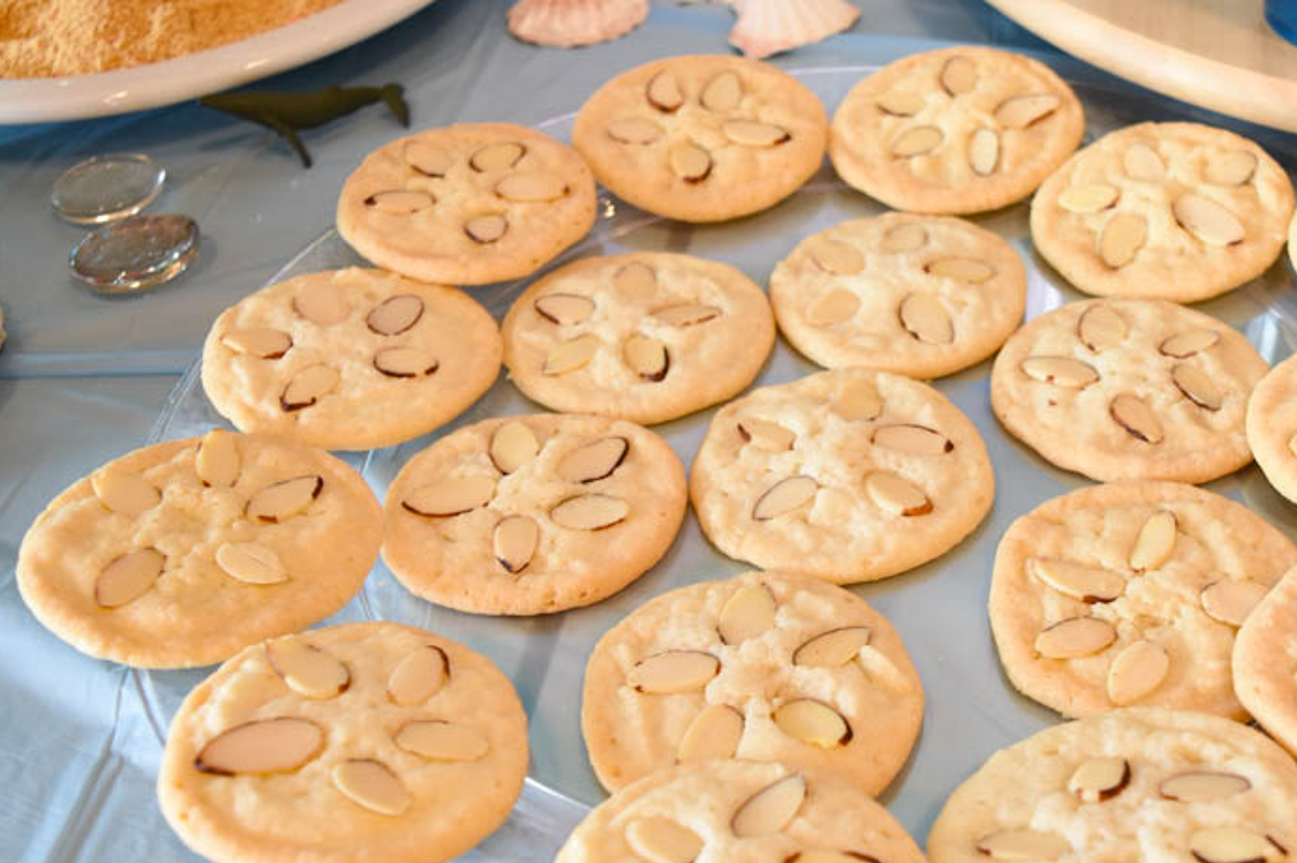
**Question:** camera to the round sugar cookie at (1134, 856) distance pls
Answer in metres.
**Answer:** Approx. 0.337 m.

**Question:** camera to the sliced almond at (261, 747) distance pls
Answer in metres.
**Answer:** Approx. 0.353 m.

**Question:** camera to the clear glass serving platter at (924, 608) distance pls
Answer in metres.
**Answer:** Approx. 0.398 m.

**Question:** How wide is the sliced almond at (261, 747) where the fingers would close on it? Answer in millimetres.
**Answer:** Approx. 9 mm.

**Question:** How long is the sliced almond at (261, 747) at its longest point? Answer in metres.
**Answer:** Approx. 0.024 m.

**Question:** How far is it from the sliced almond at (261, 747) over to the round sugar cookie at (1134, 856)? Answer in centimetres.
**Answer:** Approx. 15.7 cm.

